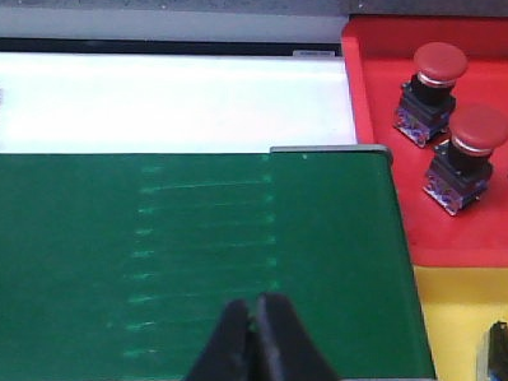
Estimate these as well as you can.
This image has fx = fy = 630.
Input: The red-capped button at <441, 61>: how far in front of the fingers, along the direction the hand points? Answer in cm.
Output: That'd be 34.7 cm.
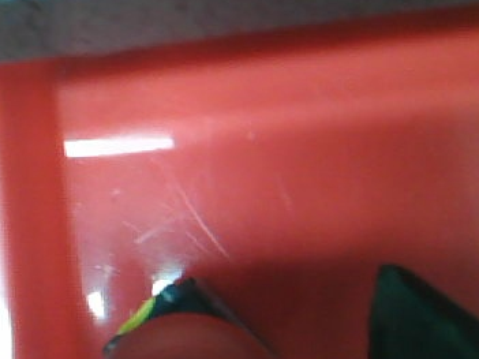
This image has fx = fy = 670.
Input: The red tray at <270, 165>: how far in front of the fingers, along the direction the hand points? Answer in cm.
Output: That'd be 9.1 cm.
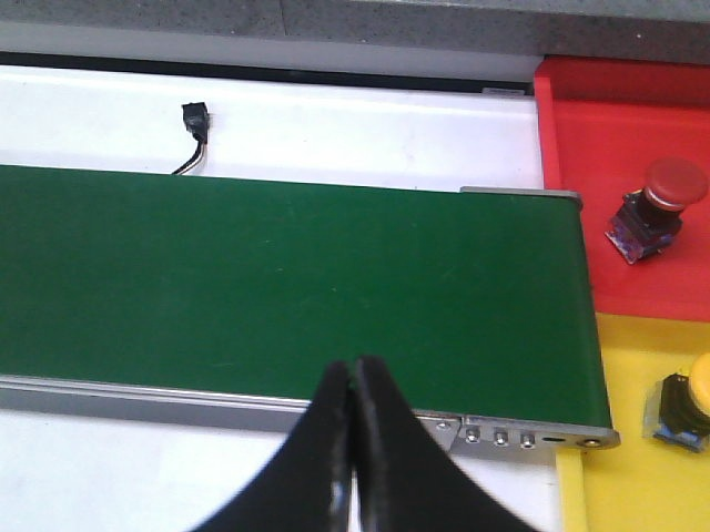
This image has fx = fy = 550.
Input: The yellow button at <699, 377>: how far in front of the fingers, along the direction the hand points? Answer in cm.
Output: That'd be 14.9 cm.
